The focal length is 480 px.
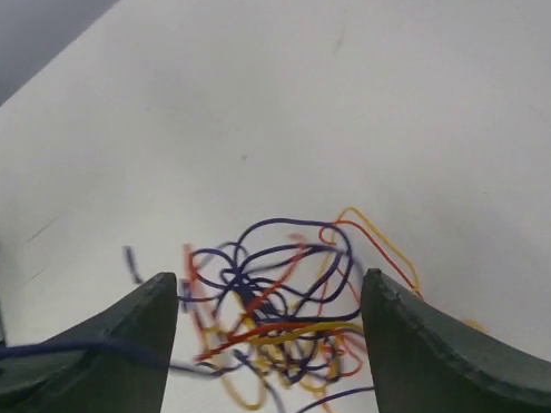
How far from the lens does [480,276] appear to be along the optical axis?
283 millimetres

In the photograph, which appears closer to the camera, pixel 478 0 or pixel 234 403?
pixel 234 403

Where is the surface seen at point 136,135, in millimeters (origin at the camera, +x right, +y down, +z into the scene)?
(-131, -67, 454)

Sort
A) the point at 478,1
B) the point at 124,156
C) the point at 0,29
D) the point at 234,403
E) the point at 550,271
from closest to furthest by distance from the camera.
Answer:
the point at 550,271 < the point at 234,403 < the point at 478,1 < the point at 124,156 < the point at 0,29

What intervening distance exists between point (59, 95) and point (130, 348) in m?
0.51

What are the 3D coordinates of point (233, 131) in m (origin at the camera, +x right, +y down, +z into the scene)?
(-0.036, -0.062, 0.406)

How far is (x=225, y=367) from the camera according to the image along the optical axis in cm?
32.9

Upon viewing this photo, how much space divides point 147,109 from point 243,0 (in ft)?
0.45

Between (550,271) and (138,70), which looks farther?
(138,70)

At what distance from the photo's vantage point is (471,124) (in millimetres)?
322

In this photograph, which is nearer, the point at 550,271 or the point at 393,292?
the point at 393,292

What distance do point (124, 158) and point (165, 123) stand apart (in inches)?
2.04

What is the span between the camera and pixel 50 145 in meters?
0.51

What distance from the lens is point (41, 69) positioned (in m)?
0.57

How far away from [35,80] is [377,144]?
1.417 ft

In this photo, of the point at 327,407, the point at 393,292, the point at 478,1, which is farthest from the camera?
the point at 478,1

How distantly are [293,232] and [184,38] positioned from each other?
0.25 meters

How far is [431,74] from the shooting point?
349mm

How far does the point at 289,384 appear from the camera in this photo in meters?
0.31

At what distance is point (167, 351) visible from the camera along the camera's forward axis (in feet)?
0.44

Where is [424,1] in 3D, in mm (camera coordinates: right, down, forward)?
(115, -158, 375)

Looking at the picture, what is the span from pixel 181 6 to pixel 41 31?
0.703 ft

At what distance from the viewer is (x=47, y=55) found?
619mm
